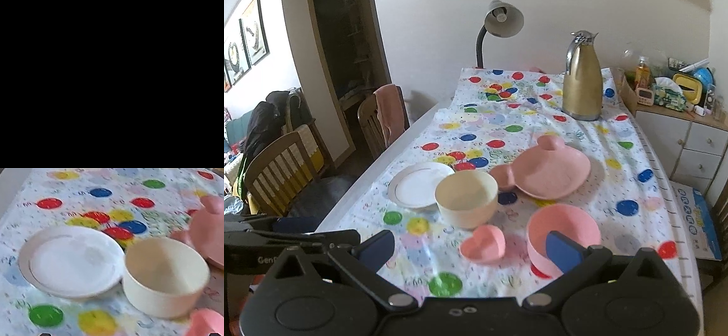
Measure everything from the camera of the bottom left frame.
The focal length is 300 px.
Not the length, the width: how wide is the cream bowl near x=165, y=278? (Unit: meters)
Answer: 0.109 meters
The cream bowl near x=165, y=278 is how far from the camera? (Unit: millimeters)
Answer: 443 millimeters
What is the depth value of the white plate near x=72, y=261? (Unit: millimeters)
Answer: 447 millimeters
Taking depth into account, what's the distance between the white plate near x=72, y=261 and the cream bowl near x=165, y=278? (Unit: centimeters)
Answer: 13.9 centimeters
